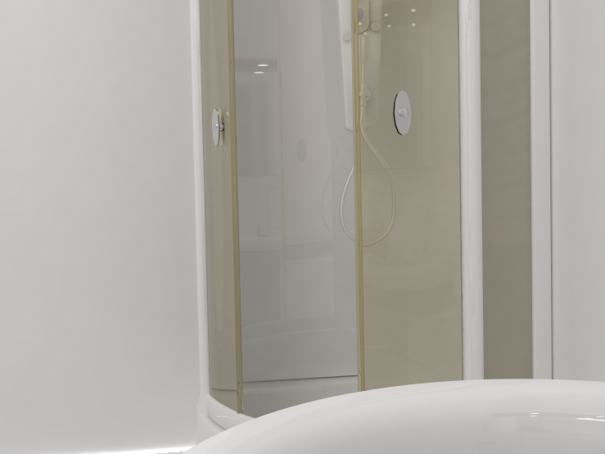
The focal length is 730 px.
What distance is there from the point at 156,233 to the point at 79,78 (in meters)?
0.60

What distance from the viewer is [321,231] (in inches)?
104

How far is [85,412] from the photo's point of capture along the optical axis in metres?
2.59

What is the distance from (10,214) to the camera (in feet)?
8.27

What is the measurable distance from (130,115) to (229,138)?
2.19 feet

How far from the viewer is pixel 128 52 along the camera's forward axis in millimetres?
2546

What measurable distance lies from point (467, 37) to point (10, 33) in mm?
1592

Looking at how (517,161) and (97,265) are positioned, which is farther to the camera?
(97,265)

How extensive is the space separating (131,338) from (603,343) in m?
1.61

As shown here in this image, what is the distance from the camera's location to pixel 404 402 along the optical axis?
101 centimetres

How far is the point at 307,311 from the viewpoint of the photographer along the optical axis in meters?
2.66

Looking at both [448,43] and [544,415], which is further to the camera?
[448,43]

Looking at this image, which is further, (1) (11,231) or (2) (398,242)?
(1) (11,231)

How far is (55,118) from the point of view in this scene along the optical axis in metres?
2.52

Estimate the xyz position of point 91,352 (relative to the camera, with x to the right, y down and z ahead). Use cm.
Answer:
(-75, 44, 258)

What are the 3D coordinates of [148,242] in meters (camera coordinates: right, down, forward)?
(-0.55, 0.06, 2.59)

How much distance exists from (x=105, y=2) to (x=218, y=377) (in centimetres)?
135

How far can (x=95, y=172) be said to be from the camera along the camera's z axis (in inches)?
100

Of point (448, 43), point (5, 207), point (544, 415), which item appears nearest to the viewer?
point (544, 415)

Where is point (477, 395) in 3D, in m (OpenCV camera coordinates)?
(0.25, 0.24, 1.03)

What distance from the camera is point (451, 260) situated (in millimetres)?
1810

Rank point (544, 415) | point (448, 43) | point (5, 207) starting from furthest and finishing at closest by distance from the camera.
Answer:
point (5, 207)
point (448, 43)
point (544, 415)

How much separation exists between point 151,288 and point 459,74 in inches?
54.0
